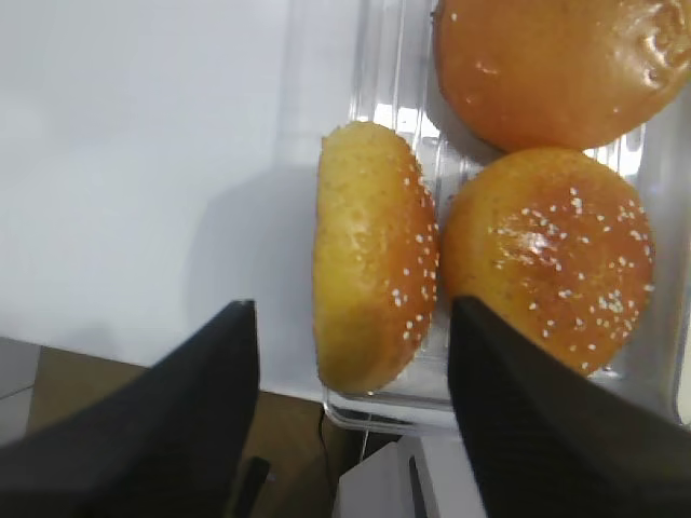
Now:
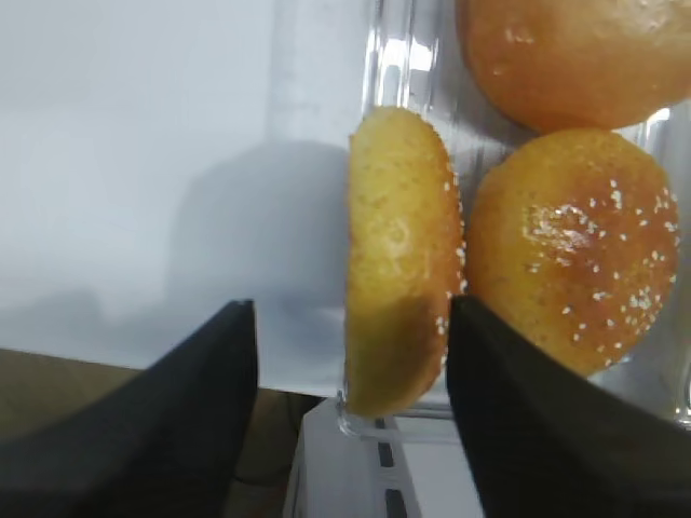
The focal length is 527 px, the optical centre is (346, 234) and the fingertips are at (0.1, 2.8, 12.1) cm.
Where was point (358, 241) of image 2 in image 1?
[323, 218]
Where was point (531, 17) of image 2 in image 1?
[495, 52]
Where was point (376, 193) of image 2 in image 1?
[339, 180]
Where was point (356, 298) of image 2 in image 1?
[320, 268]
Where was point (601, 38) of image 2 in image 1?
[560, 67]
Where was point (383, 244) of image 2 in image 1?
[343, 221]
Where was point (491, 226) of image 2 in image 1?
[462, 229]
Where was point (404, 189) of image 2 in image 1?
[363, 178]
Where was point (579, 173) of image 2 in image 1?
[540, 181]
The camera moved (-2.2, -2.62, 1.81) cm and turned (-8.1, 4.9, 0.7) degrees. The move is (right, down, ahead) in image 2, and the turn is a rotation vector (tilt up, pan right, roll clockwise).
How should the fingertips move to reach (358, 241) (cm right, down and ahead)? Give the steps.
Match in image 1: (323, 218)
Lens distortion: small
Corrected for the turn = (323, 218) rotated by (8.1, -4.9, -0.7) degrees = (276, 143)
Shift in y = 143 - 241 = -98 px
Pixels from centre = 143 - 234 = -91 px
Depth = (focal length · move down - pixels from centre · move ahead) / shift = (527 · (-2.62) - (-91) · 1.81) / (-98) = (-1380.74 - (-164.71)) / (-98) = -1216.03 / (-98) = 12.4 cm
Right of the camera = (x - centre x) · depth / focal length = (358 - 346) · 12.4 / 527 = 0.3 cm
Down from the camera = (y - centre y) · depth / focal length = (241 - 234) · 12.4 / 527 = 0.2 cm
From the fingertips = (right, down, depth) - fingertips = (0.3, 0.2, 12.4) - (0.1, 2.8, 12.1) = (0.2, -2.6, 0.3) cm
Would closing now pinch that exact spot? no
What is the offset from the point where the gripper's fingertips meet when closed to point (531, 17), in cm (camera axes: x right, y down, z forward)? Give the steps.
Match in image 1: (495, 52)
Lens distortion: small
Corrected for the turn = (495, 52) rotated by (8.1, -4.9, -0.7) degrees = (452, -33)
Shift in x = 452 - 531 = -79 px
Pixels from centre = 452 - 346 = 106 px
Depth = (focal length · move right - pixels from centre · move ahead) / shift = (527 · (-2.2) - 106 · 1.81) / (-79) = (-1159.4 - 191.86) / (-79) = -1351.26 / (-79) = 17.1 cm
Right of the camera ≈ 5.9 cm
Down from the camera ≈ -6.9 cm
From the fingertips = (right, down, depth) - fingertips = (5.9, -6.9, 17.1) - (0.1, 2.8, 12.1) = (5.8, -9.7, 5.0) cm
Would closing now pinch that exact spot? no
